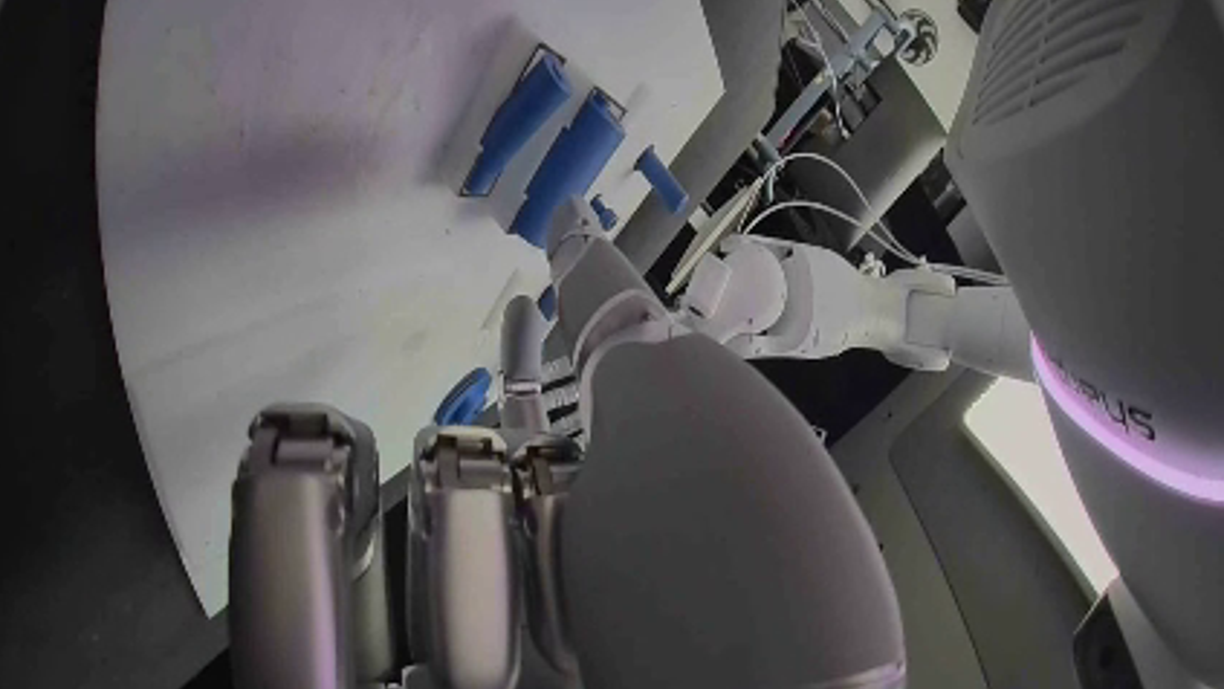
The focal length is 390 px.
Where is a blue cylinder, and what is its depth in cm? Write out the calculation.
Location: (574, 160)
Edges: (525, 236), (611, 106)
Size in pixels = √((611 − 525)² + (236 − 106)²) = 156 px
Physical size ≈ 5.9 cm
Distance from the camera = focal length × physical size / size in pixels = 390 × 5.9 / 156 = 14.8 cm
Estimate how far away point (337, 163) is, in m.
0.091
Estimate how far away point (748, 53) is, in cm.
28.7
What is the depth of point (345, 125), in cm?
8.5
